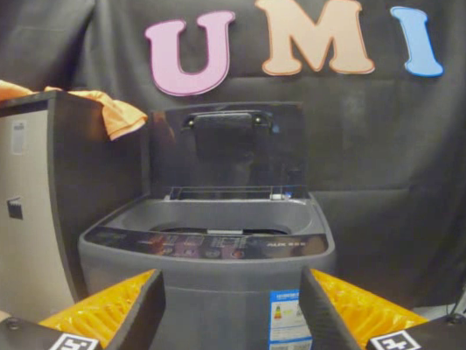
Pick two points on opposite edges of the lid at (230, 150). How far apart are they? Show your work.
True span: about 34.8 cm
Opposite edges: (150, 152), (305, 149)
Span in the image = sqrt((305 - 150)^2 + (152 - 149)^2) = 155 px
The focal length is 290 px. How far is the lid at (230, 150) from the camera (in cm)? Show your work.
Depth = focal length * true span / span in the image = 290 * 34.8 / 155 = 65.1 cm
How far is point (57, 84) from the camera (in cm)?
77.1
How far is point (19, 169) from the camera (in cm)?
36.3
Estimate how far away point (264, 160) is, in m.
0.601
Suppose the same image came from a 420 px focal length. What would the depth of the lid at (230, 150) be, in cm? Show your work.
Depth = focal length * true span / span in the image = 420 * 34.8 / 155 = 94.3 cm
